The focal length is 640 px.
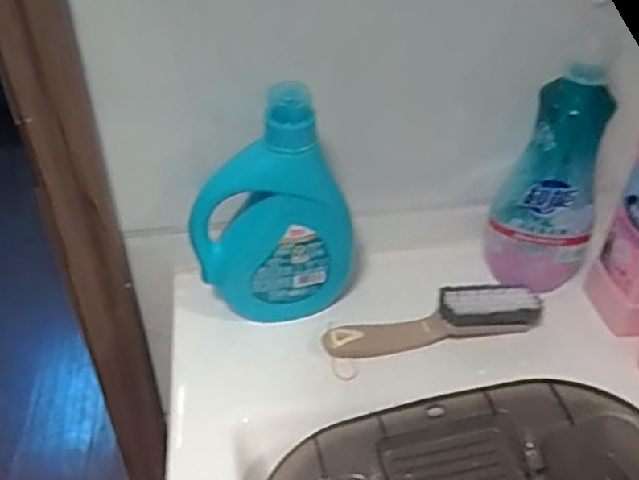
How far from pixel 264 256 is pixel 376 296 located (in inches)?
6.16

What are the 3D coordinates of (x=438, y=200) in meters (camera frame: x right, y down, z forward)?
(0.132, -0.043, 0.717)

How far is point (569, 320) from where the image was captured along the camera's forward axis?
2.269ft

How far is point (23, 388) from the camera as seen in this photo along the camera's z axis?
159.2cm

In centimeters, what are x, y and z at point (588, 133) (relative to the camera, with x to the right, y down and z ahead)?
(25.0, -9.9, 59.9)

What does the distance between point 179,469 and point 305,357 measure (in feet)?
0.512

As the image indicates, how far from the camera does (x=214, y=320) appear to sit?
0.654 meters

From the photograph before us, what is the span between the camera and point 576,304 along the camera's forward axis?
700 mm

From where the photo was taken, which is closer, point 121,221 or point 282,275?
point 282,275

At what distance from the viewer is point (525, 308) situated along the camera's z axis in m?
0.634

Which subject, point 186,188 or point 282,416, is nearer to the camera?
point 282,416

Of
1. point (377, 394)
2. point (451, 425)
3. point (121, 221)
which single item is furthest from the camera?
point (121, 221)

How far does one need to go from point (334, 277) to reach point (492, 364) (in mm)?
177

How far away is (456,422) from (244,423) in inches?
7.28

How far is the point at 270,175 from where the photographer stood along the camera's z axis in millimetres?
550

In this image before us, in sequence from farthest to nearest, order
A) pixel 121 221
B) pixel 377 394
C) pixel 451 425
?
1. pixel 121 221
2. pixel 377 394
3. pixel 451 425

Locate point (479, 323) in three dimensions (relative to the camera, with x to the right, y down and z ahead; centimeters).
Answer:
(15.5, 8.1, 62.5)

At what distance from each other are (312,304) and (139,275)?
7.76 inches

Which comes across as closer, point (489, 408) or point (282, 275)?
point (489, 408)

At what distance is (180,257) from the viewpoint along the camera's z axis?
0.697m

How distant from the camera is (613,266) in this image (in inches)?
24.72

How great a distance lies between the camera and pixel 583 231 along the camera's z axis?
2.128 feet
